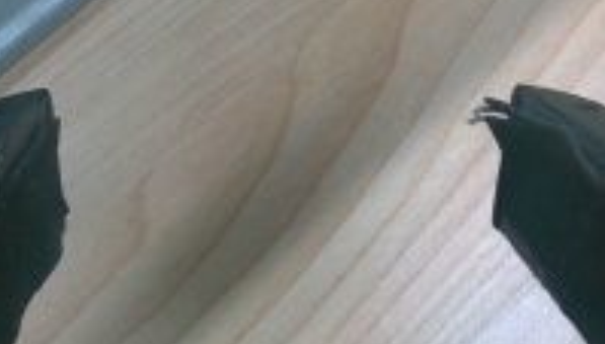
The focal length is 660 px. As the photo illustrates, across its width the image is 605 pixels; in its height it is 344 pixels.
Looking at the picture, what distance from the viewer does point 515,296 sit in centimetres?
17.0

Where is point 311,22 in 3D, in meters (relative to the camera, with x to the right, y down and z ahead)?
(0.002, -0.040, 0.177)

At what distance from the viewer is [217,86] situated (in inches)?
6.83

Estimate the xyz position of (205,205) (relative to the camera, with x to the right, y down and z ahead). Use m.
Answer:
(-0.025, 0.009, 0.169)

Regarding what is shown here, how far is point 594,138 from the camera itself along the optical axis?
9.1cm

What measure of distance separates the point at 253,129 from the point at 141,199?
34mm

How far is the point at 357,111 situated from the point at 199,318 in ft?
0.219

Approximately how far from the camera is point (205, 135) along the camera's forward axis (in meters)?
0.172

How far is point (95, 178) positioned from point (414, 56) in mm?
90

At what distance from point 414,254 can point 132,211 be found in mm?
73

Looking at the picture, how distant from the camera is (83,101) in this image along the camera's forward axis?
0.560 ft

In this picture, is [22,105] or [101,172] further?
[101,172]

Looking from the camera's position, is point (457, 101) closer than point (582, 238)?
No

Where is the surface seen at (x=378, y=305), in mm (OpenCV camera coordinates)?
(18, 33, 168)

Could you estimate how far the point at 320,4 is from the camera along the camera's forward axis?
0.178 metres

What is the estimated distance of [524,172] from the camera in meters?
0.103

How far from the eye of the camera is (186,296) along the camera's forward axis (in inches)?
6.53

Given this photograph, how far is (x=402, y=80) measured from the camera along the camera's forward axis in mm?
176

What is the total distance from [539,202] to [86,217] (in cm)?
11.3

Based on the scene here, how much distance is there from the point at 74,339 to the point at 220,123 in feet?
0.217
